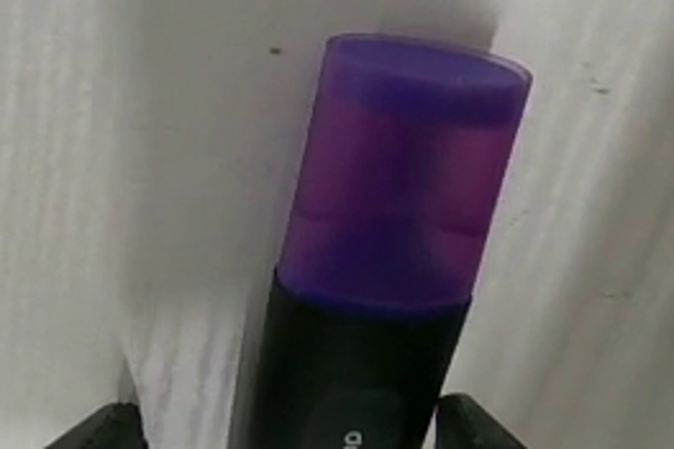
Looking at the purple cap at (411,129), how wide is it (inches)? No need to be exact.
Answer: I'd estimate 1 inch.
